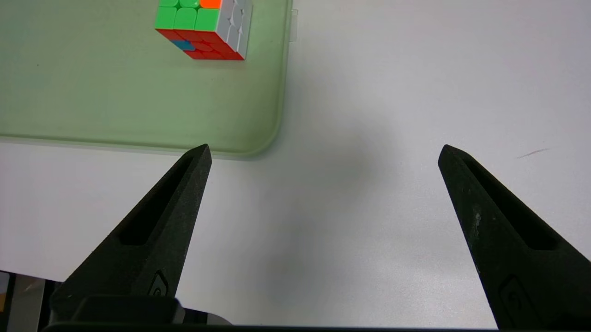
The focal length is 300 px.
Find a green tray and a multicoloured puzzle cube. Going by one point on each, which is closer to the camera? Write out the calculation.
Green tray: at (103, 86), depth ~ 31.1 cm
Multicoloured puzzle cube: at (204, 26), depth ~ 22.6 cm
Depths: 22.6 < 31.1
Answer: multicoloured puzzle cube
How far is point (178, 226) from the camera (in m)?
0.089
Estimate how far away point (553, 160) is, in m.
0.220
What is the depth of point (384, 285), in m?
0.238
